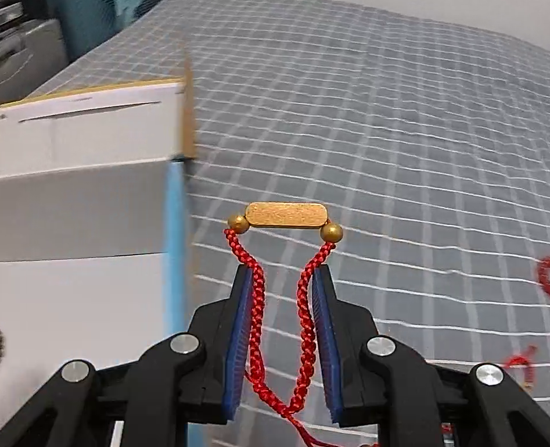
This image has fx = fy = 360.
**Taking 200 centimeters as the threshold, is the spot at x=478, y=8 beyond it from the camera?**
No

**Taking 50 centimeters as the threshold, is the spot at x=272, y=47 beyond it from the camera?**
Yes

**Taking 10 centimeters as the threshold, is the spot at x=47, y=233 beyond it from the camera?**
Yes

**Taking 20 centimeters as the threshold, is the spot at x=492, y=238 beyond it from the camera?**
Yes

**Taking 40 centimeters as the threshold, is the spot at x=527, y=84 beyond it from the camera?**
Yes

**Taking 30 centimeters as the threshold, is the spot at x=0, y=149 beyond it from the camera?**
Yes

